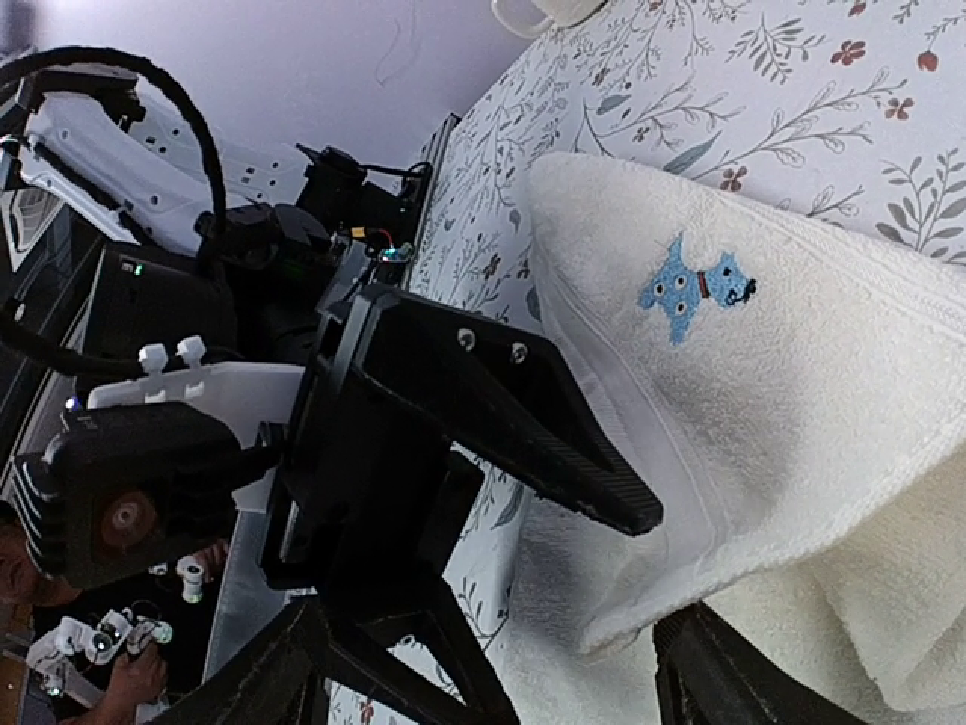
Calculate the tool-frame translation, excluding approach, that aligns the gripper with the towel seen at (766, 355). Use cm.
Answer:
The alignment correction needed for the towel seen at (766, 355) in the end effector's frame is 7.5 centimeters right and 3.5 centimeters up.
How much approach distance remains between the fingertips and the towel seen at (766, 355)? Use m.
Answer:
0.051 meters in the pointing direction.
